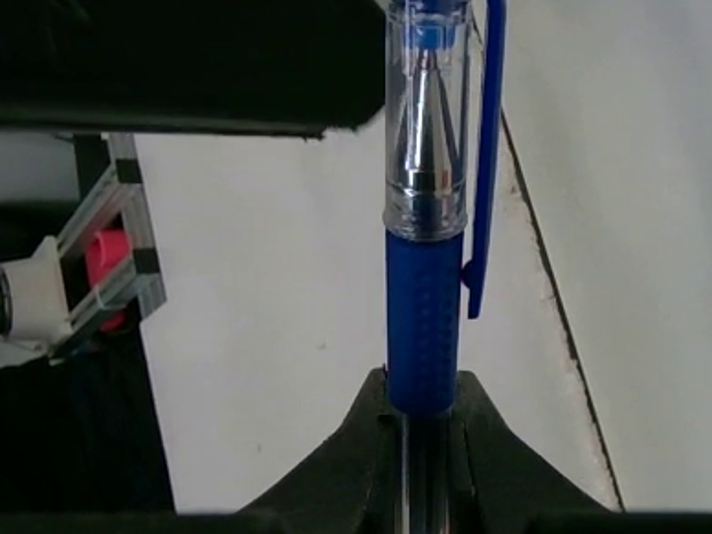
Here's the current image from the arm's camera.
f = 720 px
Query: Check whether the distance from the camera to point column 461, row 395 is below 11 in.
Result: yes
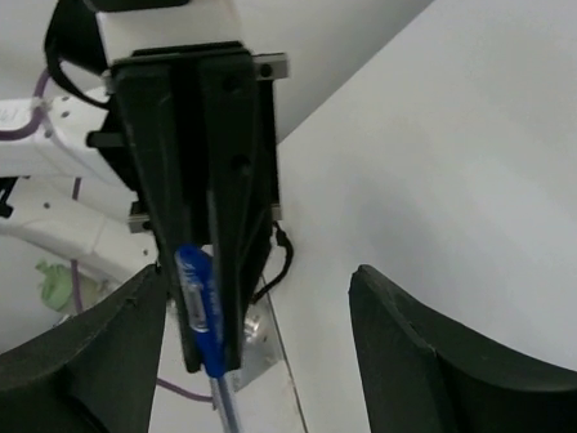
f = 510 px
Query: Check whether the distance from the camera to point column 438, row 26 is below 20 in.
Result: no
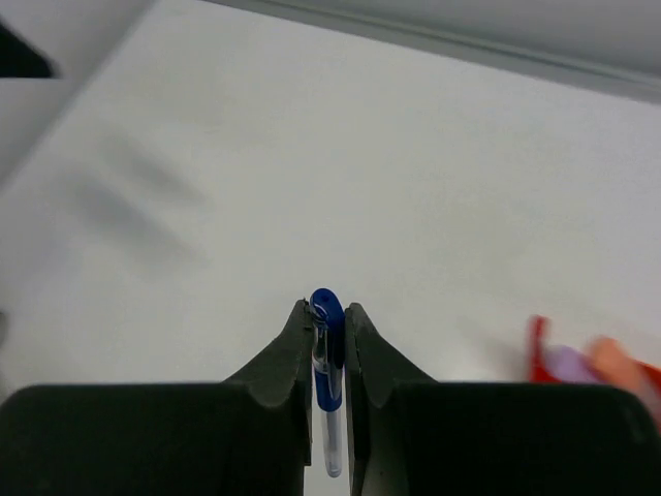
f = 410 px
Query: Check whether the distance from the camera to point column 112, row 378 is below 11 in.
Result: no
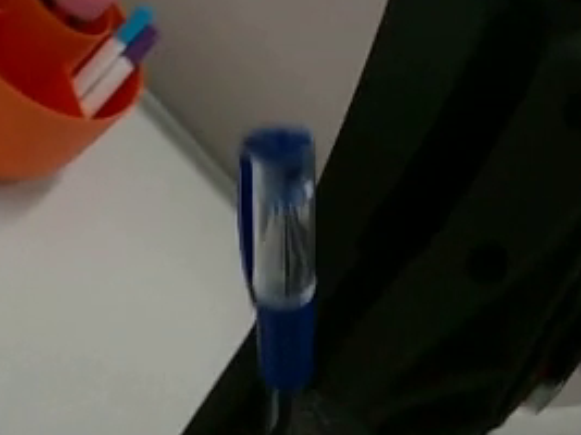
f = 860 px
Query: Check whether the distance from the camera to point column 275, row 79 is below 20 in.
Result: no
